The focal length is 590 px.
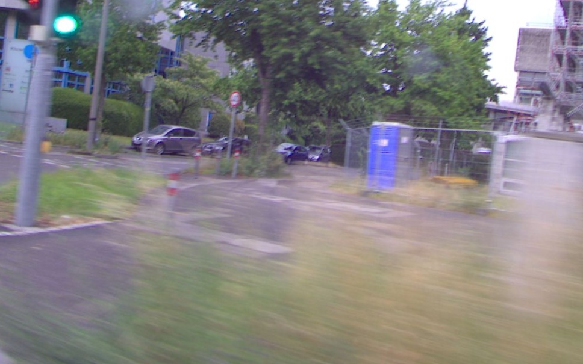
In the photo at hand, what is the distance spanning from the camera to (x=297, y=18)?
19.6 metres

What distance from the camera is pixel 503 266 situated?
4.89 m

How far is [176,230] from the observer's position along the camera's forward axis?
8210 mm

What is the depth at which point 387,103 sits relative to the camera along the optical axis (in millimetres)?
31078

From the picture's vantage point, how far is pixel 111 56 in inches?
1086

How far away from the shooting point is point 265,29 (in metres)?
19.9

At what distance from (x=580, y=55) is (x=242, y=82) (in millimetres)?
29225

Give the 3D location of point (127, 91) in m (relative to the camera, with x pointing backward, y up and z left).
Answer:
(-40.85, 5.97, 11.13)

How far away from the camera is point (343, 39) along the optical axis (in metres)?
21.4

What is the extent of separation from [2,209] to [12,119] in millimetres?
29014

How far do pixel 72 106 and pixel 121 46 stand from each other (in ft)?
34.9

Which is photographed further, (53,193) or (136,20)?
(136,20)

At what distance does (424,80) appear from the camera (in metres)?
30.5

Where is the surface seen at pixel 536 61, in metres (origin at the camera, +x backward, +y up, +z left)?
(-62.42, 12.58, -26.51)

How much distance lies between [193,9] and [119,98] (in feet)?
69.4

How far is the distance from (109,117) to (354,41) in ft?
65.7

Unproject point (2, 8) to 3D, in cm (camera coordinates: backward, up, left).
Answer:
(-3919, 1102, 1894)

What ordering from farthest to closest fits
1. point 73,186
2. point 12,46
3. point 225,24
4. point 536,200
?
point 12,46
point 225,24
point 73,186
point 536,200

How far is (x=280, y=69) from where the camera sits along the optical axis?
21644 mm

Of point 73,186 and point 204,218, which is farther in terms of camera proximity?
point 73,186

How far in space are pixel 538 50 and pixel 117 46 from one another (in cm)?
4951

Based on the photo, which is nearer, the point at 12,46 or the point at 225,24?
the point at 225,24

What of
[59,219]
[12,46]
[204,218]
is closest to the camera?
[59,219]
